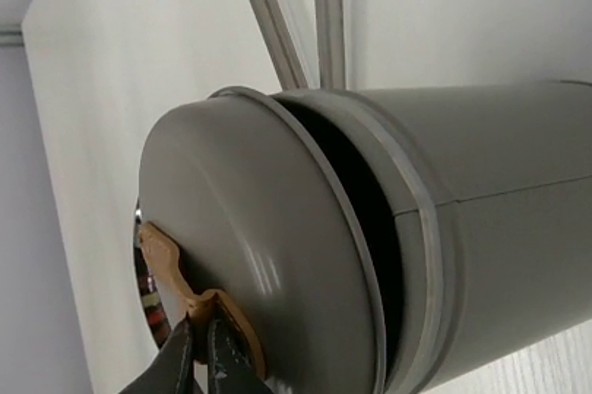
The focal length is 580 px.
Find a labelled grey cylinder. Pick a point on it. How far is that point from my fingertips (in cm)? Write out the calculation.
Where the fingertips would meet: pixel (200, 325), depth: about 14.9 cm
Labelled grey cylinder: pixel (493, 216), depth: about 15.1 cm
Ahead = object depth - fingertip depth = 15.1 - 14.9 = 0.2 cm
Right of the fingertips: about 7.7 cm
Down from the fingertips: about -2.8 cm
Distance = sqrt(ahead^2 + right^2 + down^2) = sqrt(0.2^2 + 7.7^2 + (-2.8)^2) = 8.2 cm
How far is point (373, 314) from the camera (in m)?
0.133
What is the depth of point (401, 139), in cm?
14.9
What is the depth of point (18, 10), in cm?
92.3
